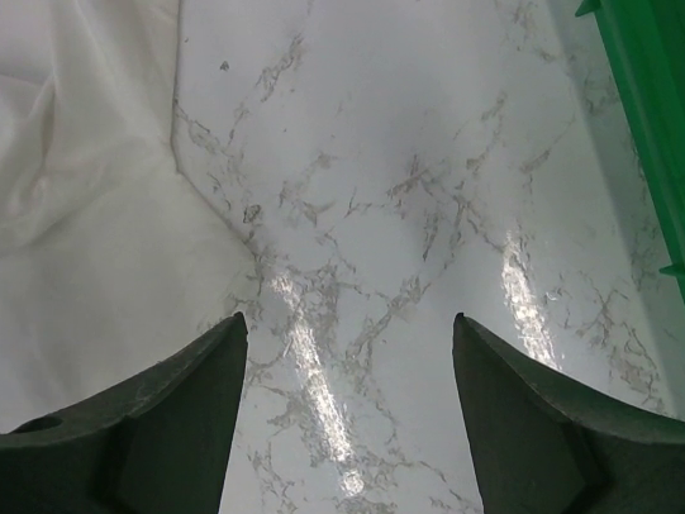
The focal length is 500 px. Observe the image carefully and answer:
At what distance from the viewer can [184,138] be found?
0.282 m

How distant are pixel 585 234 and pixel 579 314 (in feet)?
0.131

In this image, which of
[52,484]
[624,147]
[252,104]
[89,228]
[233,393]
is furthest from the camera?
[89,228]

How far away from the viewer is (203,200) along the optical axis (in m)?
0.282

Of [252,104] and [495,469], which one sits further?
[252,104]

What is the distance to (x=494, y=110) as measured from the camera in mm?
244

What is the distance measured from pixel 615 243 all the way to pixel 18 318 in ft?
1.155

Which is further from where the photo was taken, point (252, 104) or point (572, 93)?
point (252, 104)

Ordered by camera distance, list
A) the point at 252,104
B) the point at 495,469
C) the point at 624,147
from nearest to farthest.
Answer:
the point at 495,469, the point at 624,147, the point at 252,104

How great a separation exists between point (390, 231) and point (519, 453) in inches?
7.01

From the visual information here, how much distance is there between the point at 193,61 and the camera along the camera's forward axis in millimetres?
277

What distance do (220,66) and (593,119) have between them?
196 mm

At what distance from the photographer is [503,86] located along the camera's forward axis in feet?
0.795

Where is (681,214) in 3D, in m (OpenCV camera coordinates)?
(0.124, -0.016, 0.176)

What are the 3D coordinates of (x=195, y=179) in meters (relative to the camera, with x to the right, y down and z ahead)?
(-0.083, -0.044, 0.282)

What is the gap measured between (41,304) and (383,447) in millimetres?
228

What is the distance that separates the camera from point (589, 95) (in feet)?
0.768

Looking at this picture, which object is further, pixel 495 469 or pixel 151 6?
pixel 151 6

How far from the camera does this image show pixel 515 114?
0.242 metres

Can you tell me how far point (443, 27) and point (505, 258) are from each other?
12.1 centimetres

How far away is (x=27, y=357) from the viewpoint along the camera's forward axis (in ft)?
1.044

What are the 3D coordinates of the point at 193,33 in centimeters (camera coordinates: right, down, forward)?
(-8.3, -12.4, 27.6)

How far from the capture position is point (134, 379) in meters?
0.098
